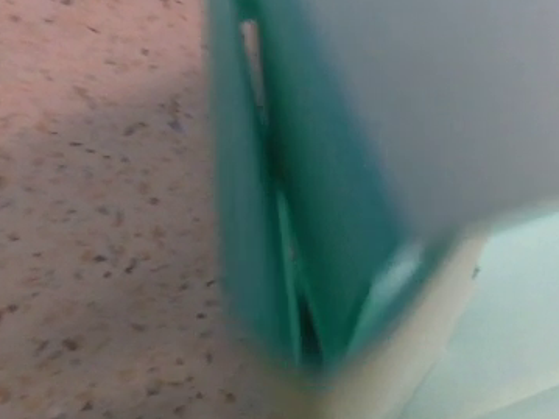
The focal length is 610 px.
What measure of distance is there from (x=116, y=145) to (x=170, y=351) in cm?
5.8

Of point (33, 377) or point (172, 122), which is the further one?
point (172, 122)

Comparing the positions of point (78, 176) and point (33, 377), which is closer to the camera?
point (33, 377)

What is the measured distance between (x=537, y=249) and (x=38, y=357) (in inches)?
4.62

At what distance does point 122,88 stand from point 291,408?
0.10 meters

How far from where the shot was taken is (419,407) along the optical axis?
12.5cm

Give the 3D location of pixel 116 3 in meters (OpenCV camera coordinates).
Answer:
(-0.047, -0.059, 0.189)

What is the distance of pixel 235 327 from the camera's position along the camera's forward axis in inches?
5.45

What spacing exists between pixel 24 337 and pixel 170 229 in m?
0.04

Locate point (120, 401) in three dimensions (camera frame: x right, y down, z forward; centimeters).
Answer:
(-3.4, 4.1, 13.3)

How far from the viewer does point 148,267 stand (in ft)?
0.48

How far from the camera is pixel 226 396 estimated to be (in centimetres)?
13.1

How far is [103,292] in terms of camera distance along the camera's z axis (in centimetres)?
14.6

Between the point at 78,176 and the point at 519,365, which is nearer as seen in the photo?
the point at 519,365

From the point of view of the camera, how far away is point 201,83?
0.564 ft

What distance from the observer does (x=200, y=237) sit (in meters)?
0.15

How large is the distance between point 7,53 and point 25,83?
13 mm

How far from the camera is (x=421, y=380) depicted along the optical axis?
12.7cm

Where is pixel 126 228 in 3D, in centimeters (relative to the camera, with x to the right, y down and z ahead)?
(-3.6, 0.5, 15.3)

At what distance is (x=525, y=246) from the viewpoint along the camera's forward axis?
0.456 ft

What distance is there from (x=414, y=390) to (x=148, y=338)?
60mm
